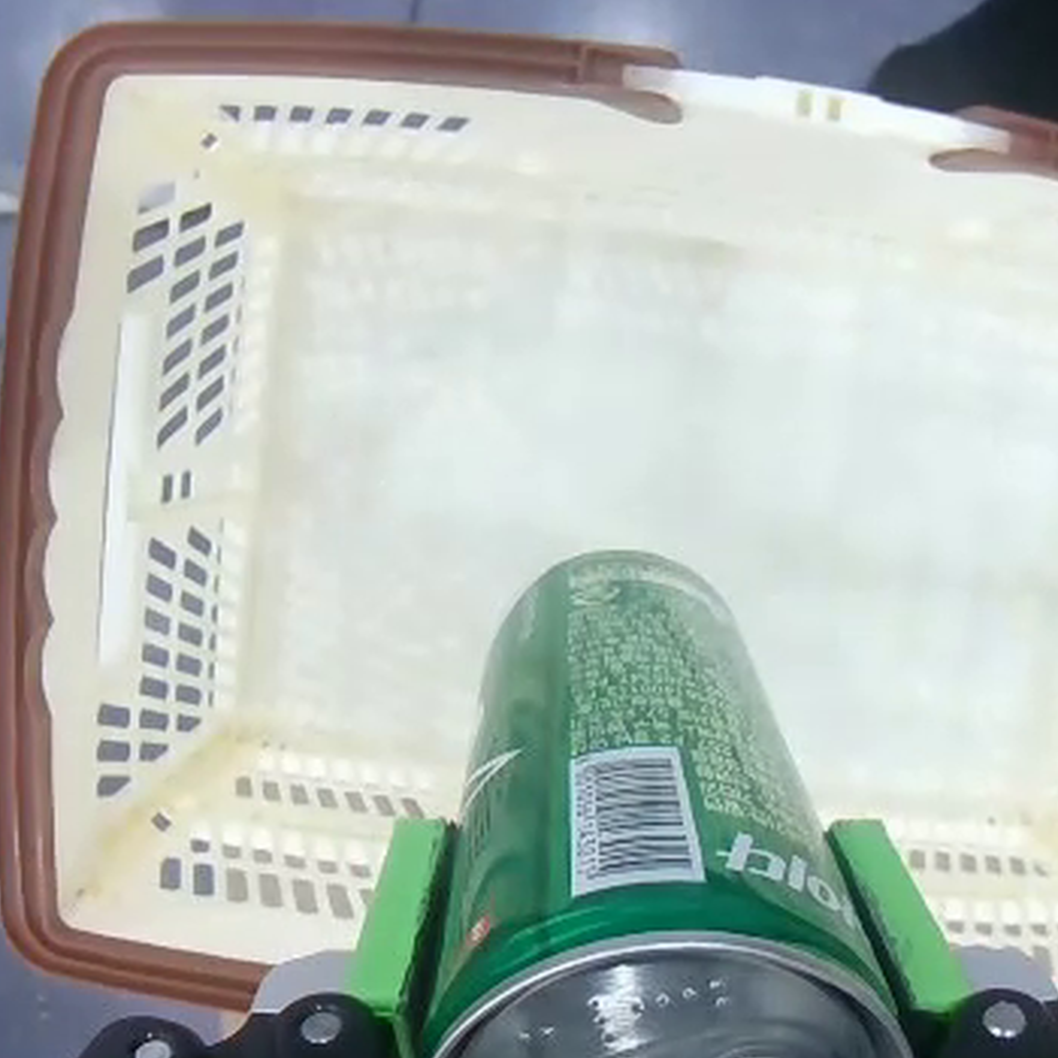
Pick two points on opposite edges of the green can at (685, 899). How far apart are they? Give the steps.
Real size ≈ 4.4 cm
Edges: (448, 899), (850, 899)
Apparent size = 850 - 448 = 402 px
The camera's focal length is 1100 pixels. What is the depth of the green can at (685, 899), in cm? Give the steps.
Depth = focal length · real size / apparent size = 1100 · 4.4 / 402 = 12.0 cm
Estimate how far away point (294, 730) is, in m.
0.46
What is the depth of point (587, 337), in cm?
44.0
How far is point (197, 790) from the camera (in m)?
0.39
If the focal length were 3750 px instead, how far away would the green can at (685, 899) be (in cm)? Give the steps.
Depth = focal length · real size / apparent size = 3750 · 4.4 / 402 = 41.0 cm
